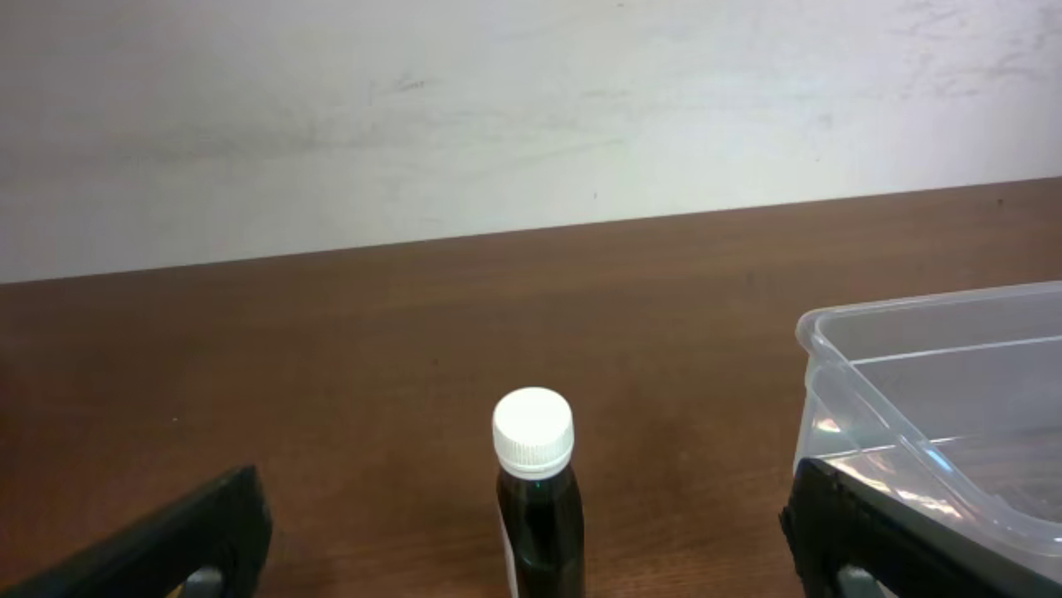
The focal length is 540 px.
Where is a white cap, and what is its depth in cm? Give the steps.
Position in the image: (533, 432)
Edge pixels: (533, 387), (533, 479)
Span in pixels = 479 - 387 = 92 px
Real span ≈ 3.4 cm
Distance from the camera = focal length · real span / span in pixels = 540 · 3.4 / 92 = 20.0 cm
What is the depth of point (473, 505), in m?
0.30
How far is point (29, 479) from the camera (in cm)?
33.9
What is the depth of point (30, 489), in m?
0.33
